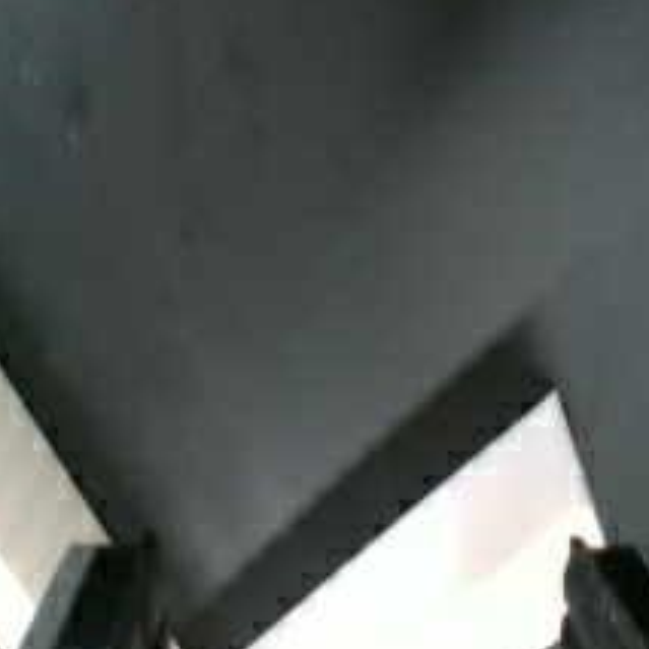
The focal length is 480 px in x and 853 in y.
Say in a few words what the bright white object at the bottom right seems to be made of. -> Possibly paper, card or plastic; unclear
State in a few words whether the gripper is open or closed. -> Open
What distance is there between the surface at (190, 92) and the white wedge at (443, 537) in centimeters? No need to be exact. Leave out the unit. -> 11
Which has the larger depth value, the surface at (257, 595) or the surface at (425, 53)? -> surface at (257, 595)
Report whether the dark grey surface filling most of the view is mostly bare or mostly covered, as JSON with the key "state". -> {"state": "mostly bare"}
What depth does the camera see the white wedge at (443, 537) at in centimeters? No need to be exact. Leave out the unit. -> 16
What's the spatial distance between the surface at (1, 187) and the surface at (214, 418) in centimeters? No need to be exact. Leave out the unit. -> 8
